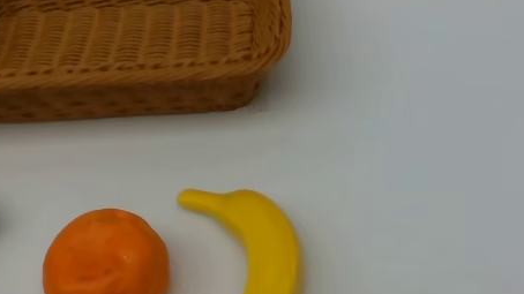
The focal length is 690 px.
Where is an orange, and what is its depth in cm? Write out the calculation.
Position in the image: (107, 271)
Opposite edges: (43, 271), (169, 271)
Apparent size = 169 - 43 = 126 px
Actual size ≈ 7.2 cm
Depth = focal length · actual size / apparent size = 690 · 7.2 / 126 = 39.4 cm
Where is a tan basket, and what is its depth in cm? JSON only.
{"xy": [45, 29], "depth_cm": 61.7}
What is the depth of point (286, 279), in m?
0.404
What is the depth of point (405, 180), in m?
0.490
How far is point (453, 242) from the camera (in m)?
0.451
